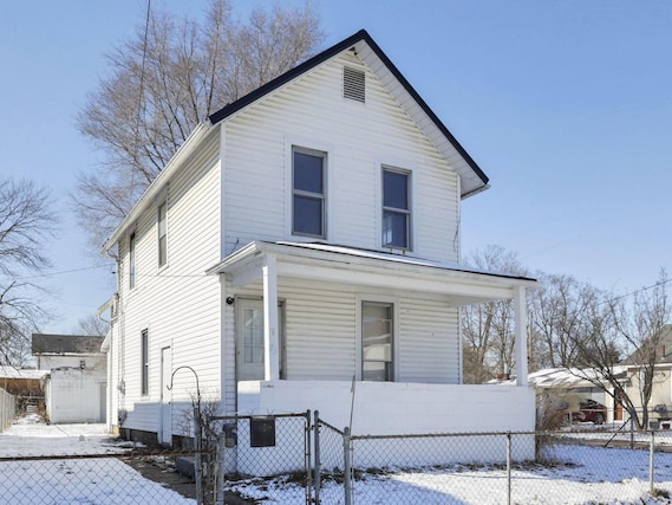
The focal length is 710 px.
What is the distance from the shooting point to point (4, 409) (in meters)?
21.1

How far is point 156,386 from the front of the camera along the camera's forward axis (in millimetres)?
15420

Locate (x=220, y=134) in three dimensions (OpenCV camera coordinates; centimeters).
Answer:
(-198, -202, 1220)

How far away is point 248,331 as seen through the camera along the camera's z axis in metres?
12.2

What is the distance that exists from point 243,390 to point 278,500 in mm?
2430

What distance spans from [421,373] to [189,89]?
16053mm

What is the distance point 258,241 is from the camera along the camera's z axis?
10.3 m

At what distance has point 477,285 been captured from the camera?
1275 cm

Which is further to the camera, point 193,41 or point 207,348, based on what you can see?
point 193,41

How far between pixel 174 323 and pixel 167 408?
177cm

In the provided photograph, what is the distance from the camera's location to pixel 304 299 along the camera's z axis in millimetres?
12575

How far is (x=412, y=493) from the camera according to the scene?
8.92m

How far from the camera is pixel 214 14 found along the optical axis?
26.3 meters

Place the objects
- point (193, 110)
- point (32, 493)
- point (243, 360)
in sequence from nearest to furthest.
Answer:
1. point (32, 493)
2. point (243, 360)
3. point (193, 110)

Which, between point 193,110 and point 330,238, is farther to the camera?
point 193,110

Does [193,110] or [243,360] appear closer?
[243,360]

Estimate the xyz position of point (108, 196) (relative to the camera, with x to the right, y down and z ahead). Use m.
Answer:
(-8.50, -2.07, 26.67)

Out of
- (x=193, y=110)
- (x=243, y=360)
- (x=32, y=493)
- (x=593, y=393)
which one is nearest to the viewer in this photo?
(x=32, y=493)

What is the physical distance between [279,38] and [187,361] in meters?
16.6

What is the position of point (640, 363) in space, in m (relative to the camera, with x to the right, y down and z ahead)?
(10.65, 3.88, 24.87)

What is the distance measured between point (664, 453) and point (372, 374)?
6546 mm

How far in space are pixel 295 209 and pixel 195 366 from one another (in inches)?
132

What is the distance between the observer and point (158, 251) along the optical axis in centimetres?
1563
